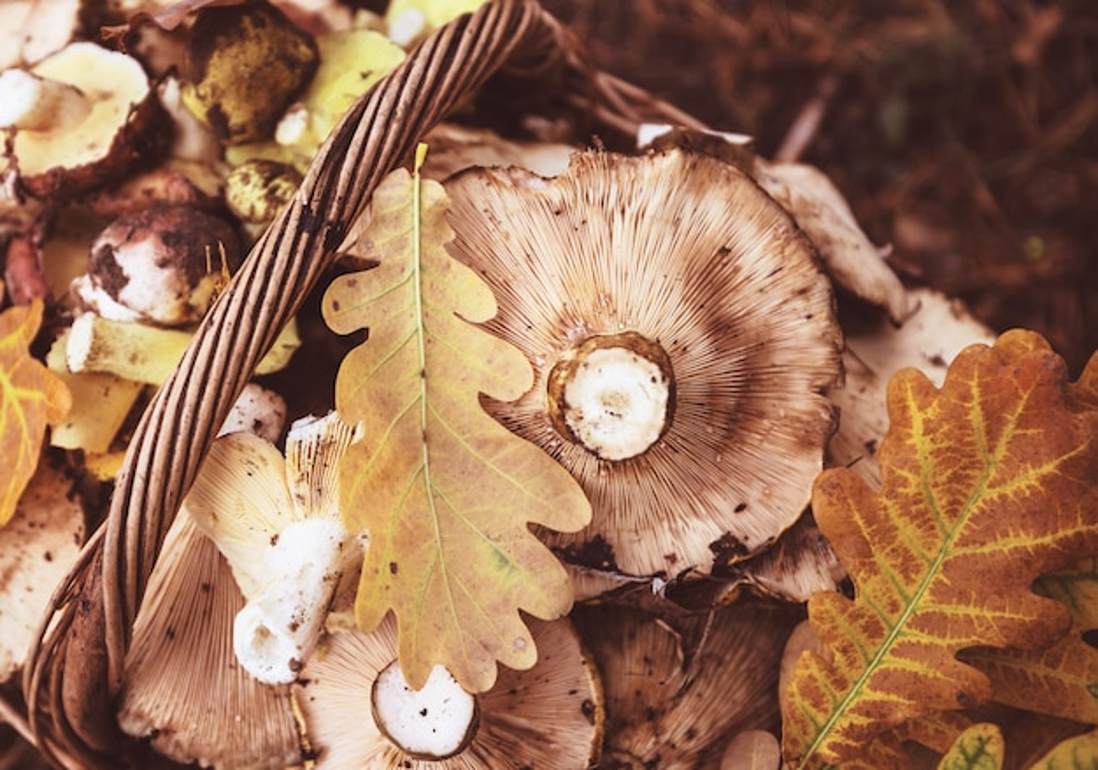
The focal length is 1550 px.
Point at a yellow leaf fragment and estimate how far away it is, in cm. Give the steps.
Pixel: (441, 455)
Edges: (392, 174), (483, 690)
Apparent size = √((483 − 392)² + (690 − 174)²) = 524 px
Physical size ≈ 11.7 cm
Depth = focal length × physical size / apparent size = 1550 × 11.7 / 524 = 34.6 cm
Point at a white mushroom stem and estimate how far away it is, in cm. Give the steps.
Pixel: (292, 600)
Edges: (256, 677), (327, 520)
Apparent size = √((327 − 256)² + (677 − 520)²) = 172 px
Physical size ≈ 3.9 cm
Depth = focal length × physical size / apparent size = 1550 × 3.9 / 172 = 35.1 cm
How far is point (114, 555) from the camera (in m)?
0.342
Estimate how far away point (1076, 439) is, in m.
0.338
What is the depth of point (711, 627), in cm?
38.6
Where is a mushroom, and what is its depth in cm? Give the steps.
Pixel: (658, 348)
Edges: (574, 158), (756, 551)
Apparent size = √((756 − 574)² + (551 − 158)²) = 433 px
Physical size ≈ 10.1 cm
Depth = focal length × physical size / apparent size = 1550 × 10.1 / 433 = 36.2 cm
